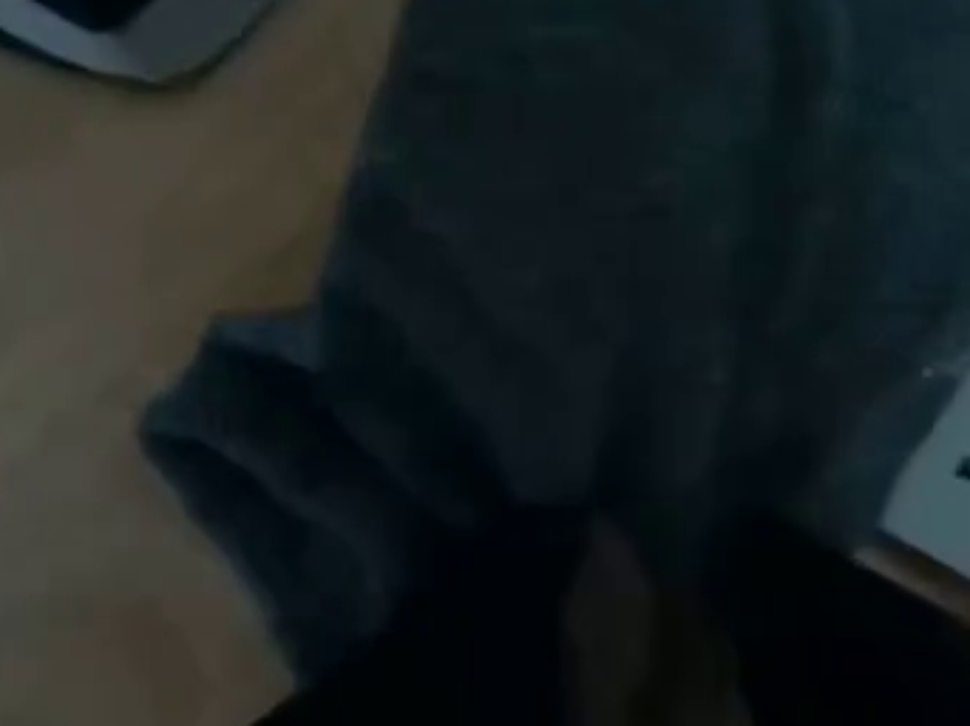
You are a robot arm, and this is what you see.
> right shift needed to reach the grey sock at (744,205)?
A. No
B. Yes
B
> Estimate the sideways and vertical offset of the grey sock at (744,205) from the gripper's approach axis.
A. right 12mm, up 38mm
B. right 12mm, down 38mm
A
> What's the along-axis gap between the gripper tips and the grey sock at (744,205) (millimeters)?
13mm
